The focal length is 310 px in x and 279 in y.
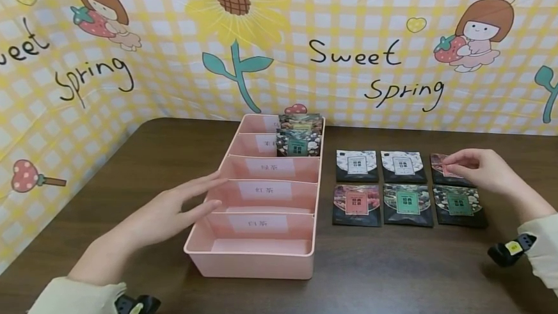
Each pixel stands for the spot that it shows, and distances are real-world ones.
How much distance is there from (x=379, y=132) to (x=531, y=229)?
39.3cm

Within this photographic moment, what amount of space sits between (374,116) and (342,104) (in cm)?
8.0

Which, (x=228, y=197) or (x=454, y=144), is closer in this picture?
(x=228, y=197)

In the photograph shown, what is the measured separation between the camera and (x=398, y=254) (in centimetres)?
45.3

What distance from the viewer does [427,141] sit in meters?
0.642

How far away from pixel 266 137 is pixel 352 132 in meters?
0.215

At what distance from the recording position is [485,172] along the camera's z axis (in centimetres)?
40.0

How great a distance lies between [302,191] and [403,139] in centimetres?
29.2

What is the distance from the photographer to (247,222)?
46.5 cm

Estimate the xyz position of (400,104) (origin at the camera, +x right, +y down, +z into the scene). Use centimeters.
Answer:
(24.4, -11.7, 59.4)

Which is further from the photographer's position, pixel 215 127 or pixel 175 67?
pixel 215 127

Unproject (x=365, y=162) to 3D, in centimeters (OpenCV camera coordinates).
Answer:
(16.7, 1.3, 59.3)

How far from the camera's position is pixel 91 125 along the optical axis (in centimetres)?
65.6

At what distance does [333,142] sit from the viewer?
656 mm

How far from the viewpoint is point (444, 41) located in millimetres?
471

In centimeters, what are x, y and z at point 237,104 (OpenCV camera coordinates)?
(-8.6, -12.4, 67.9)

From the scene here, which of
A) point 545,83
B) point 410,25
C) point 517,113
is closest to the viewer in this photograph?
point 410,25

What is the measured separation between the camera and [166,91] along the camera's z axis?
0.696 m

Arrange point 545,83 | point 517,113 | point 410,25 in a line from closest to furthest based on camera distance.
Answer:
point 410,25 → point 545,83 → point 517,113

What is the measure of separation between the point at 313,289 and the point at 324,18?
1.430 feet

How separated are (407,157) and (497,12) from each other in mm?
320

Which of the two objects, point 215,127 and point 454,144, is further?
point 215,127

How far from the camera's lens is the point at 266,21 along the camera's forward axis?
0.502 metres
